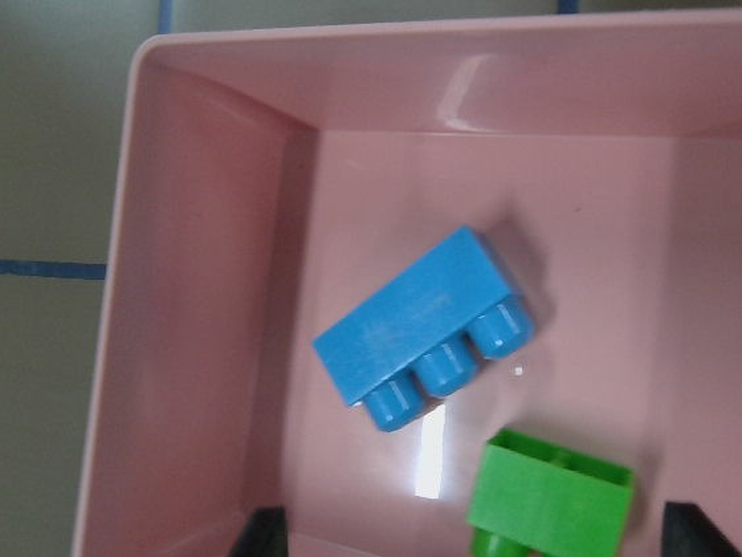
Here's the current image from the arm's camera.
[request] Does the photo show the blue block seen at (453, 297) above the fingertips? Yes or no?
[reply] Yes.
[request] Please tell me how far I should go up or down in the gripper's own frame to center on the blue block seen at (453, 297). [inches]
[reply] The gripper should go 1.7 inches up.
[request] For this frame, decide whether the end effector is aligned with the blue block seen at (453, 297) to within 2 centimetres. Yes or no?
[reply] no
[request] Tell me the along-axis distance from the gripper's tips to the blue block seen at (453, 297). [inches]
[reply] That'd be 4.7 inches.
